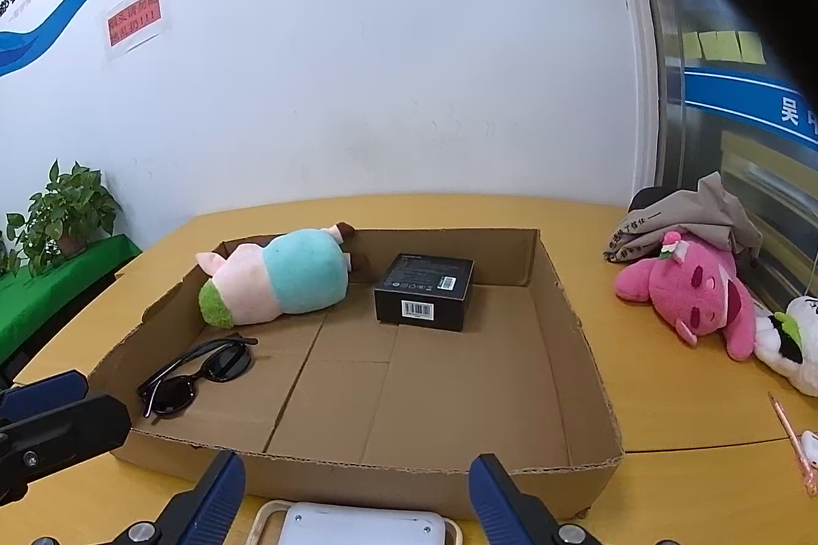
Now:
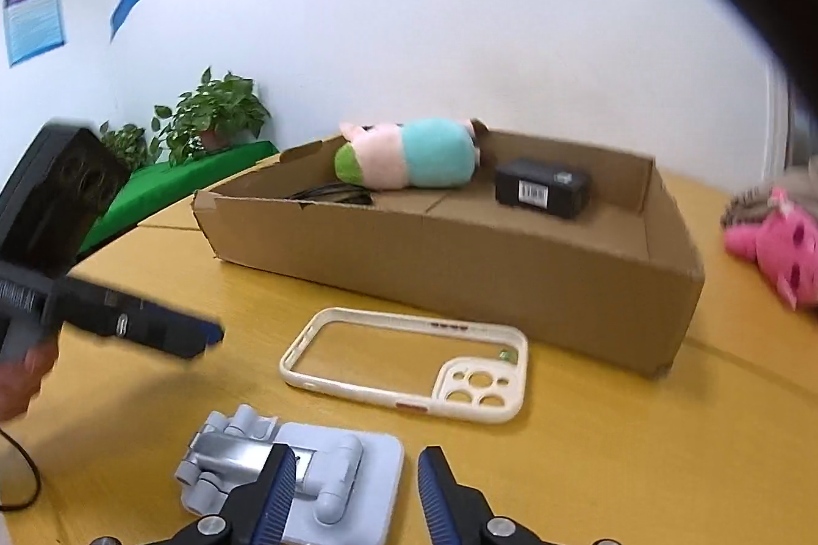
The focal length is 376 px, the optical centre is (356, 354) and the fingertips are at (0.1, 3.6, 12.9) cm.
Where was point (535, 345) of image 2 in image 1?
[465, 527]
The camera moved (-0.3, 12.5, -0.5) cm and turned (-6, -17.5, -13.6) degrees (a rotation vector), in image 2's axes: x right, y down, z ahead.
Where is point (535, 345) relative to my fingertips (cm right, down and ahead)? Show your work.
Match in image 1: (465, 527)
Lens distortion: too large to triangulate
Depth by eye ≈ 22.9 cm
Right of the camera ≈ 11.9 cm
Down from the camera ≈ -0.6 cm
Offset = (right, down, depth) − fingertips = (11.9, -0.6, 22.9) − (0.1, 3.6, 12.9) = (11.8, -4.2, 10.0) cm
Would the fingertips close on that exact spot? no
